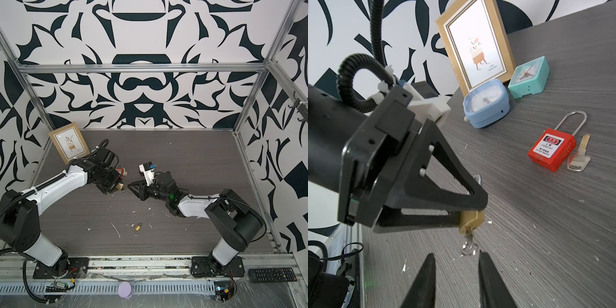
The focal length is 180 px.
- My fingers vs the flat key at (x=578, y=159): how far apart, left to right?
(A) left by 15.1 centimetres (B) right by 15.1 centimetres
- (B)
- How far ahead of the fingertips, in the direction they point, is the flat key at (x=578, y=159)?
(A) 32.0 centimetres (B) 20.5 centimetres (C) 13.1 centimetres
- (C)
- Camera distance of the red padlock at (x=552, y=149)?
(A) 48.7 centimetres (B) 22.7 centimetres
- (B)
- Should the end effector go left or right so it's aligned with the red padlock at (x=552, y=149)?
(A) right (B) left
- (A)
